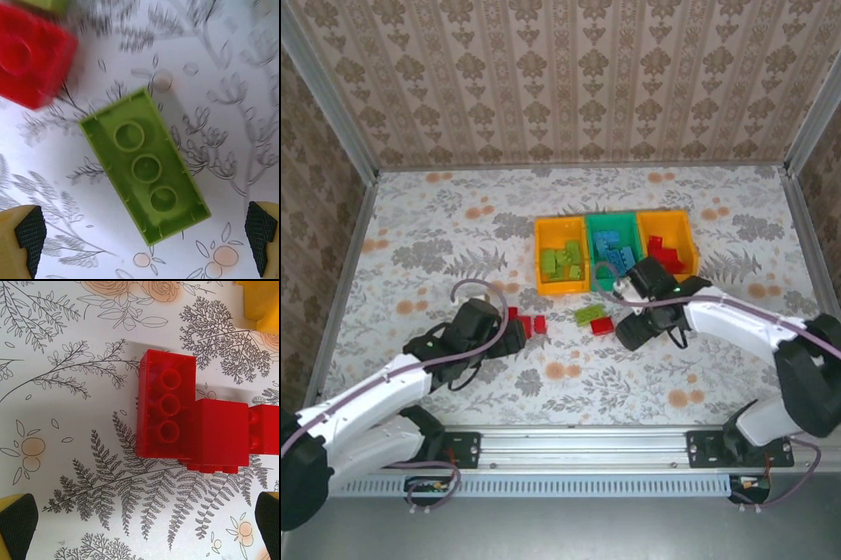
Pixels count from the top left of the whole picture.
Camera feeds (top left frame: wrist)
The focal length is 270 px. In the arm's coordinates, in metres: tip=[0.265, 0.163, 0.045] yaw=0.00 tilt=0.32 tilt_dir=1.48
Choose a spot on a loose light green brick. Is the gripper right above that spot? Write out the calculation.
Loose light green brick: at (144, 166)
Spot straight below the gripper: (143, 188)
Gap right in the image ≈ 0.001 m
Gap up in the image ≈ 0.010 m
Image right, in the arm's axes = (cos(yaw), sin(yaw)) = (cos(0.00), sin(0.00)) = (1.000, 0.000)
Image up, in the arm's axes = (-sin(yaw), cos(yaw)) = (0.000, 1.000)
Move = gap right × image right + gap up × image up = 0.001 × (1.000, 0.000) + 0.010 × (0.000, 1.000) = (0.001, 0.010) m
New position = tip + move = (0.265, 0.163) + (0.001, 0.010) = (0.266, 0.173) m
Distance to move = √(0.001² + 0.010²) = 0.010 m
Lined up (within 0.02 m)? 0.010 < 0.02, so yes
